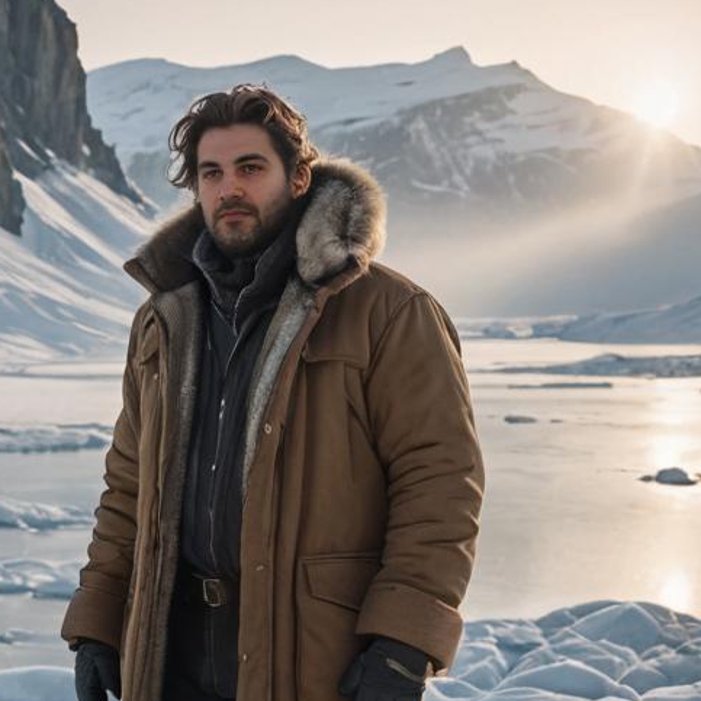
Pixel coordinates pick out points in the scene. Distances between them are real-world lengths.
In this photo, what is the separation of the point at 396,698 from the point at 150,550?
0.58 m

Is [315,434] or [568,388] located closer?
[315,434]

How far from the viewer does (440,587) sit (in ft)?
7.69

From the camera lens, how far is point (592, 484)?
68.2 feet

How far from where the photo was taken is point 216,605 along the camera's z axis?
8.18ft

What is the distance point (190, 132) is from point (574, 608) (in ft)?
29.9

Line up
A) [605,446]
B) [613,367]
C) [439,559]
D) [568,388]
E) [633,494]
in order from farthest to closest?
[613,367], [568,388], [605,446], [633,494], [439,559]

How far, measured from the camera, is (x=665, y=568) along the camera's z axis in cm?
1423

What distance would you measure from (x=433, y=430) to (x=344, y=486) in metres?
0.19

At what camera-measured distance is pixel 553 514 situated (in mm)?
17612

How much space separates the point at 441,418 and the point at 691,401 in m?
38.9

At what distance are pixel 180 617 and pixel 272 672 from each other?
29cm

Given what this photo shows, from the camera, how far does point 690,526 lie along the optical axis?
17.1 metres

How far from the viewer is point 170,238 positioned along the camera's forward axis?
9.04 ft

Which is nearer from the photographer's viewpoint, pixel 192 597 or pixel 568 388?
pixel 192 597

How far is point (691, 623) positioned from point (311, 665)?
8.90m

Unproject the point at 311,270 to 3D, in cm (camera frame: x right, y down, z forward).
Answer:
(-7, -15, 248)

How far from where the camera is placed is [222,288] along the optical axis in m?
2.63

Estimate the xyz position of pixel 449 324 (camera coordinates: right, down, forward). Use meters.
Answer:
(0.19, -0.05, 2.57)

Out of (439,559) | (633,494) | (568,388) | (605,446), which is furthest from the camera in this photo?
(568,388)

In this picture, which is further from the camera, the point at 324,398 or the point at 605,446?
the point at 605,446

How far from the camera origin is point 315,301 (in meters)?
2.46

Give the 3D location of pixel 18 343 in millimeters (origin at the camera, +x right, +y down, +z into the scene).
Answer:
(-14585, -362, 57001)
